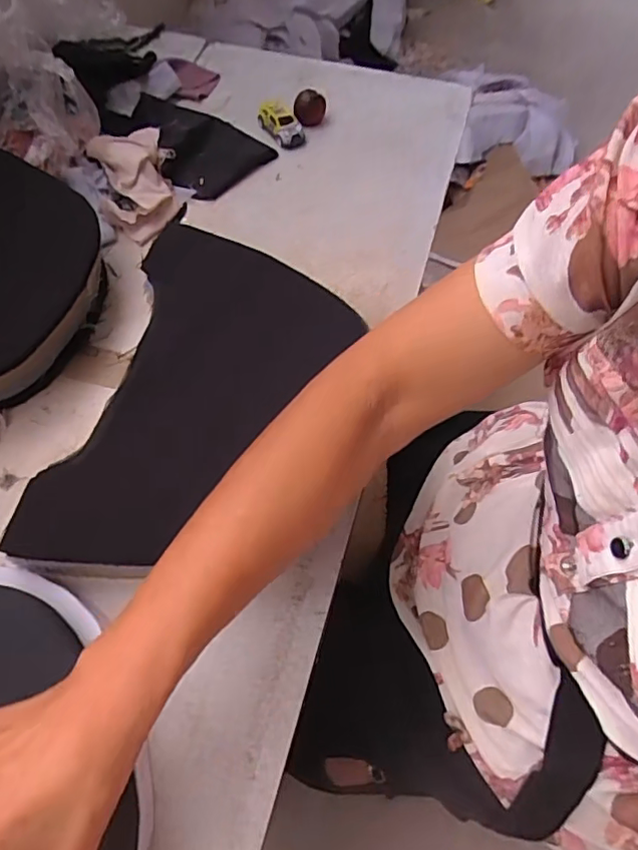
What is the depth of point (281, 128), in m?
0.61
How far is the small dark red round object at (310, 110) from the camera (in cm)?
63.0
